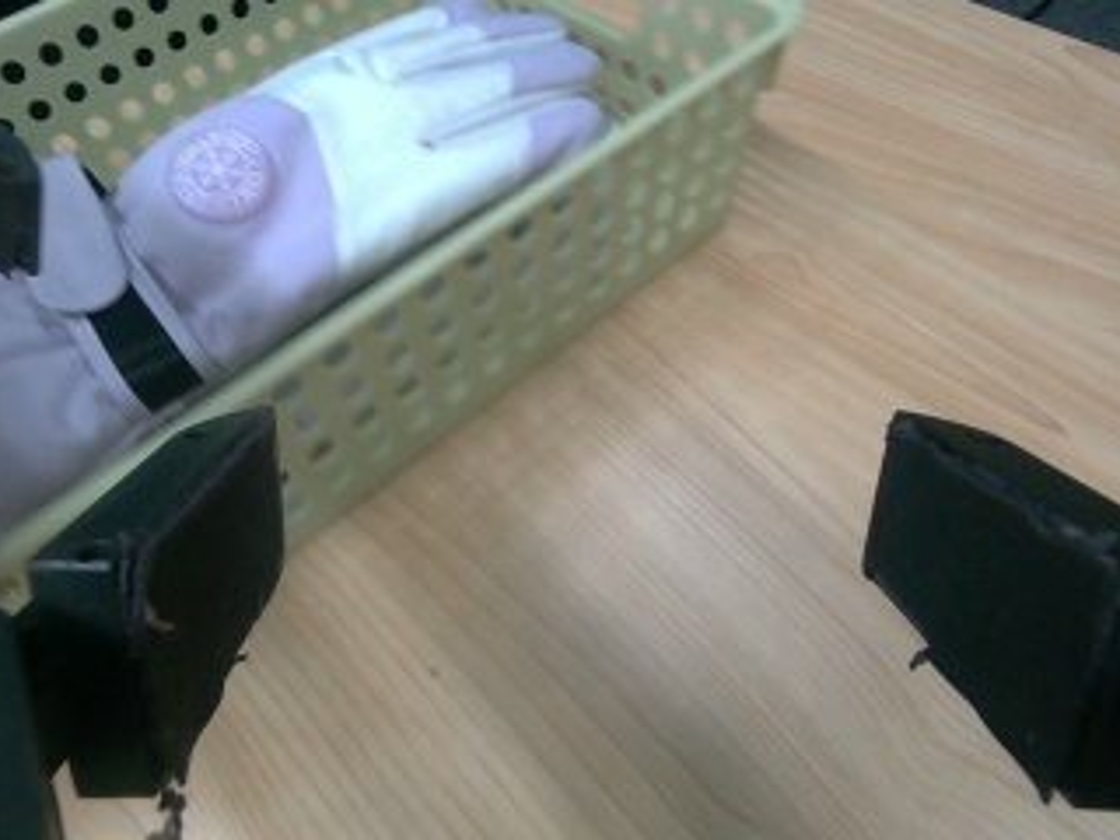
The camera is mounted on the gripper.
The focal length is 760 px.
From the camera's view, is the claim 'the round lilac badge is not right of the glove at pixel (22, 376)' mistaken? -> yes
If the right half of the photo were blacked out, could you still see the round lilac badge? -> yes
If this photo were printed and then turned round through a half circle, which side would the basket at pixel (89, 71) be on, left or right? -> right
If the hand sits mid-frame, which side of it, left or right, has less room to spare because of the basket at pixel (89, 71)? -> left
